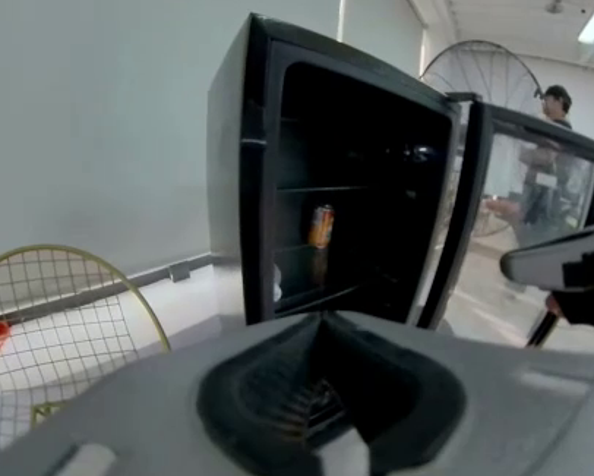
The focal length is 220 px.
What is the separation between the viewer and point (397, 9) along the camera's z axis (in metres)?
1.164

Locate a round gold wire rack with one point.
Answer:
[56, 309]

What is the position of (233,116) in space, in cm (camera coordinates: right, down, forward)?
(-5.9, -10.8, 17.8)

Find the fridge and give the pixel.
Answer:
(227, 177)

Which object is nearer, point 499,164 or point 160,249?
point 499,164

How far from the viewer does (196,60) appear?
1.875 ft

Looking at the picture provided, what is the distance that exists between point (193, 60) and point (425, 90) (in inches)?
28.90

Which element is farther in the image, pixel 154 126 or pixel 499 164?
pixel 154 126

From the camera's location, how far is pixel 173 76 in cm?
55.1

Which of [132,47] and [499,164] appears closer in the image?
[499,164]

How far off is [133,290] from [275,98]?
48.3cm

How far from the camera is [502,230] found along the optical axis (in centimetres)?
35.9

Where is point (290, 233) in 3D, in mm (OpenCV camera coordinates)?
(-18, -12, 600)

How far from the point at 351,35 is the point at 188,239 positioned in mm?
1434

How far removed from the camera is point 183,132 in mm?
660

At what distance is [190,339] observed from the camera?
27.13 inches

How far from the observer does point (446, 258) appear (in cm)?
36.2

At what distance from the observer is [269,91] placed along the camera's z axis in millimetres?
162

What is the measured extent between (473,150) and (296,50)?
1.031 ft
